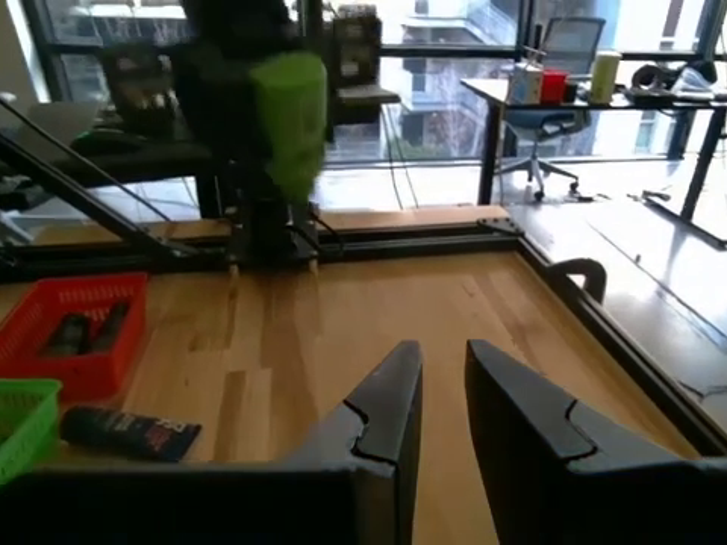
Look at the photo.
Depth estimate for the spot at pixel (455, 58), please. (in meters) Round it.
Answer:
3.39 m.
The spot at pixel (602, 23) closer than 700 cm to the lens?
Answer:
Yes.
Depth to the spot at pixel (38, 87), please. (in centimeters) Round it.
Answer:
304 cm.
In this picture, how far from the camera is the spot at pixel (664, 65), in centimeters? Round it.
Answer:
257 cm.
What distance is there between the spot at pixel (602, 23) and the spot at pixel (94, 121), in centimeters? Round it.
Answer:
334 cm.
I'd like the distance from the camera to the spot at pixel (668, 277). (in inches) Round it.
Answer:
95 in.
